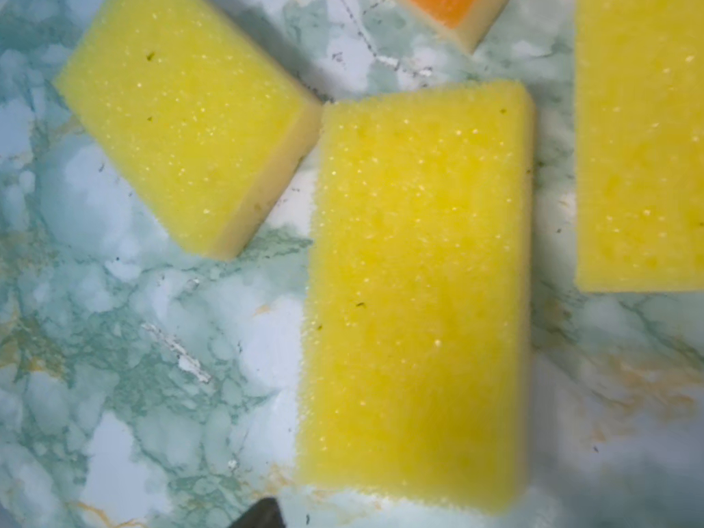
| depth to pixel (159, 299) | 9.3 inches. |
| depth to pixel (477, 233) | 5.4 inches. |
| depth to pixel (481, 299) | 5.2 inches. |
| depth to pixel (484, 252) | 5.3 inches. |
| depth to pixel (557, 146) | 5.7 inches. |
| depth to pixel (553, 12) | 5.9 inches. |
